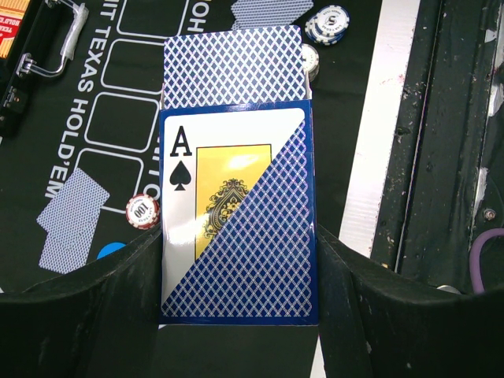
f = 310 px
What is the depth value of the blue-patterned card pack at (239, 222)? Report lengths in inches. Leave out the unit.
4.8

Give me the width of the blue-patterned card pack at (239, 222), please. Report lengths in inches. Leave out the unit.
2.4

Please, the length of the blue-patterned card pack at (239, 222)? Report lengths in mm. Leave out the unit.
125

